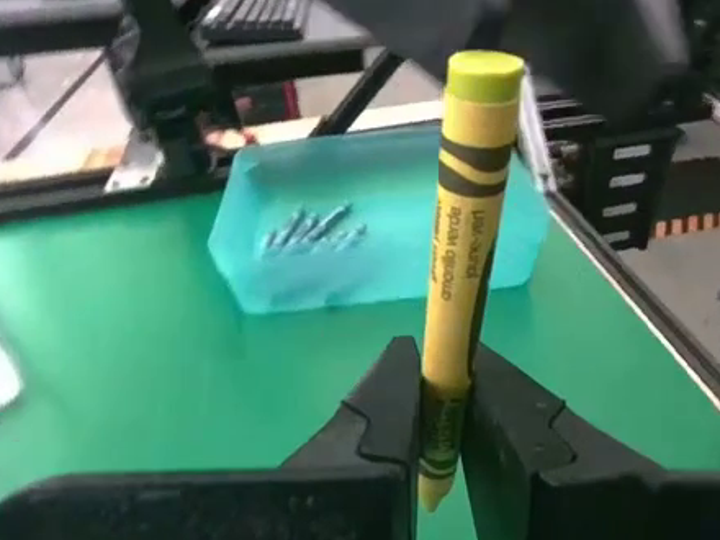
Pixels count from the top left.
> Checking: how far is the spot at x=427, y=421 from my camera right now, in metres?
0.069 metres
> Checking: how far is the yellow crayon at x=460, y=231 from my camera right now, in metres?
0.070 metres
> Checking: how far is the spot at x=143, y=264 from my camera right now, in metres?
0.496 metres
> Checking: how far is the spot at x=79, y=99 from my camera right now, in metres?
3.423 metres
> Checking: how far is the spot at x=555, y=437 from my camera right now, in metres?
0.064 metres
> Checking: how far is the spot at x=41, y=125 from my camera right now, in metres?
3.110 metres
